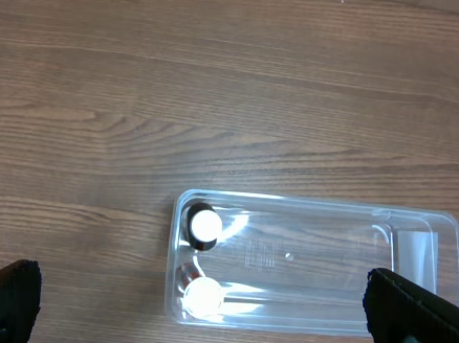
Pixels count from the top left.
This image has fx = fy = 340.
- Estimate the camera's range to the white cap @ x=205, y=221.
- 324mm.
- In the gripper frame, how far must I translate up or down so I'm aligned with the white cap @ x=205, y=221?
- Down 123mm.
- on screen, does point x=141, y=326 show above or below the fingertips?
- Below.
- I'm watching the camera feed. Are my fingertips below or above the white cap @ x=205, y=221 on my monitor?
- Below.
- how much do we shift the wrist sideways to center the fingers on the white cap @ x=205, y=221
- Right 4mm.
